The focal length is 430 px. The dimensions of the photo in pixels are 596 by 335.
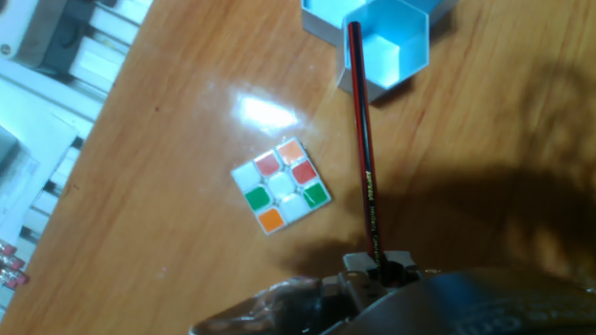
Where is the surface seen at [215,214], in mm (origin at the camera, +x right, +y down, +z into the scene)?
(-71, 40, 370)

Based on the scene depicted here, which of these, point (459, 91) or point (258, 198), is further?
point (459, 91)

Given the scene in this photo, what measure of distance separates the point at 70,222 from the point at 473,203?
0.34m

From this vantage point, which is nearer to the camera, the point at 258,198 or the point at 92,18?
the point at 258,198

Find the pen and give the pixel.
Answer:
(363, 146)

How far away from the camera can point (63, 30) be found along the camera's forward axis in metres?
0.35

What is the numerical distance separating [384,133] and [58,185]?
282mm

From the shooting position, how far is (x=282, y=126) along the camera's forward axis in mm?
368

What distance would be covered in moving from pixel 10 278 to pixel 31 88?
0.16 metres

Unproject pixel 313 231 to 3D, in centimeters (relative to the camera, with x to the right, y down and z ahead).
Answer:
(1.4, 5.5, 36.9)

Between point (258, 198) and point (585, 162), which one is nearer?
point (258, 198)

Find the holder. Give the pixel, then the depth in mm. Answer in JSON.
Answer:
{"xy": [391, 42], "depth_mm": 362}

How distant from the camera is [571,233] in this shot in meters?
0.37

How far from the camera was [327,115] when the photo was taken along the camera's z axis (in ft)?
1.20

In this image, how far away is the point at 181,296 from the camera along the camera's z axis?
1.220 ft

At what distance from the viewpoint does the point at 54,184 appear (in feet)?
1.22

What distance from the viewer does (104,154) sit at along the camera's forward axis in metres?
0.37

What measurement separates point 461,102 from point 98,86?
0.31m

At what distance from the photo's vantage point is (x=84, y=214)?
371mm
